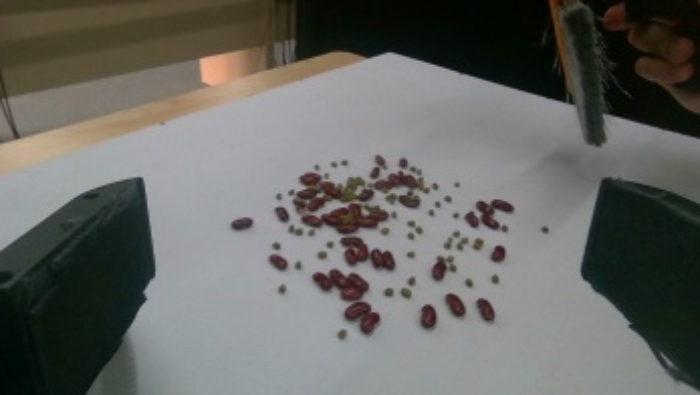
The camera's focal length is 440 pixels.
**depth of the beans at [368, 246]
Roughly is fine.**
30 centimeters

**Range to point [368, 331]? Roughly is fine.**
24 centimeters

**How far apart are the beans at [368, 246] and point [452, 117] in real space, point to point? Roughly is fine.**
26 centimeters

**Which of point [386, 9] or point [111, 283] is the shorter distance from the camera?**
point [111, 283]

